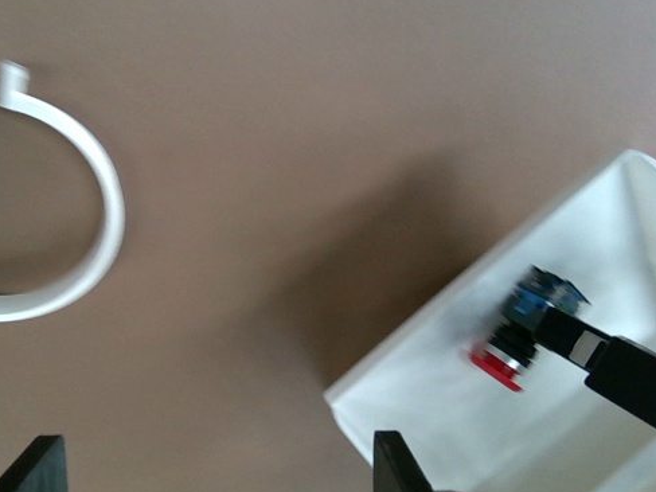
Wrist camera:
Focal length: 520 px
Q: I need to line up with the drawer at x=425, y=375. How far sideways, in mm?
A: 126 millimetres right.
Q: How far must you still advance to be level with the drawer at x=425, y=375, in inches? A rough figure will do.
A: Approximately 7 inches.
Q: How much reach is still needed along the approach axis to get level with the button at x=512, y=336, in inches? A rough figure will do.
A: Approximately 7 inches.
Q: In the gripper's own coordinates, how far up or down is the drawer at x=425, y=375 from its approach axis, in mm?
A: 42 millimetres down.
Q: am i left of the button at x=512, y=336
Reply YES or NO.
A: YES.
